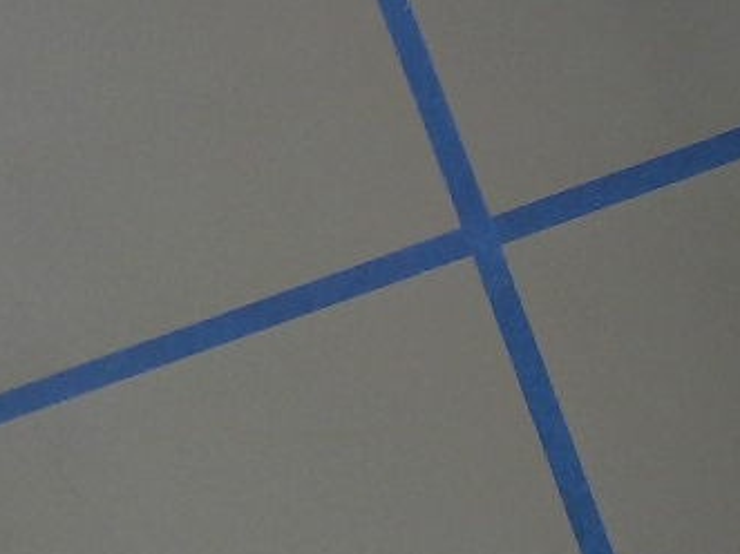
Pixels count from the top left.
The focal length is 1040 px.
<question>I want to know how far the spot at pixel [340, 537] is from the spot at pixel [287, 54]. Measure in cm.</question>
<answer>16.4 centimeters.</answer>
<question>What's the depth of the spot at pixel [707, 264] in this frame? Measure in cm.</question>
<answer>33.3 centimeters.</answer>
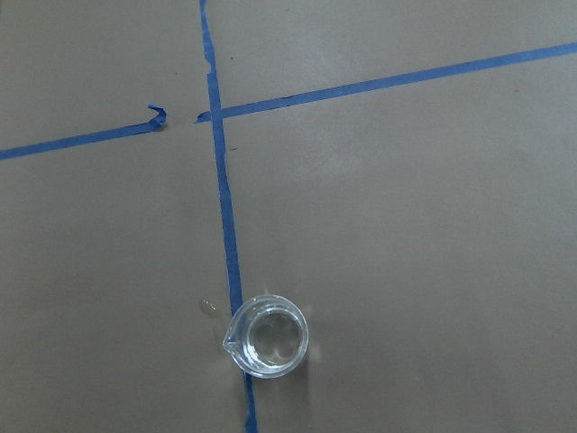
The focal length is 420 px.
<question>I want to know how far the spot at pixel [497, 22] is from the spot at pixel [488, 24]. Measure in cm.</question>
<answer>0.9 centimeters.</answer>
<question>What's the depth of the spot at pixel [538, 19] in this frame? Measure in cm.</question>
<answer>38.1 centimeters.</answer>
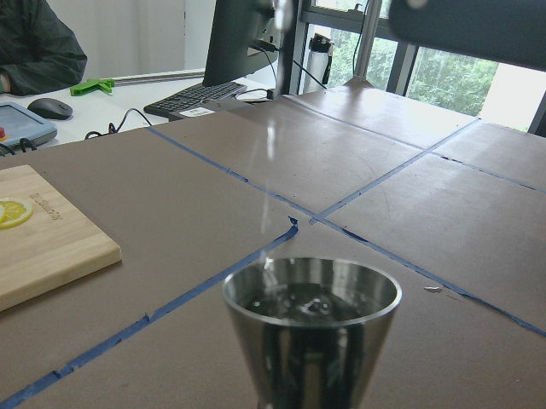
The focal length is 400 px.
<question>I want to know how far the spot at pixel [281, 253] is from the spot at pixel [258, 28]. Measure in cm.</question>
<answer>76.3 centimeters.</answer>
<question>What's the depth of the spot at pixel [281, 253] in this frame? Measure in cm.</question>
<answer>46.0 centimeters.</answer>
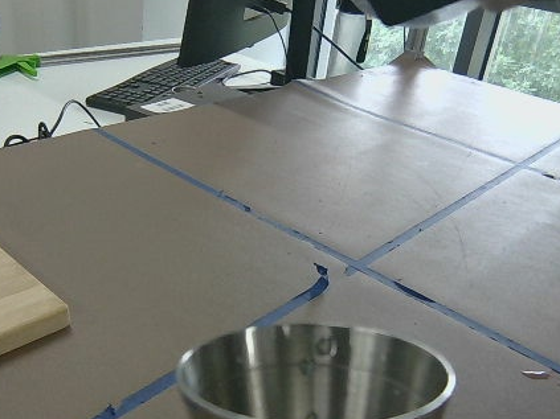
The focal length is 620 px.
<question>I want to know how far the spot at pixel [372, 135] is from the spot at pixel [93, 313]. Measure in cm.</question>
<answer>54.1 centimeters.</answer>
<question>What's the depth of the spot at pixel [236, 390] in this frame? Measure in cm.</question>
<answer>12.1 centimeters.</answer>
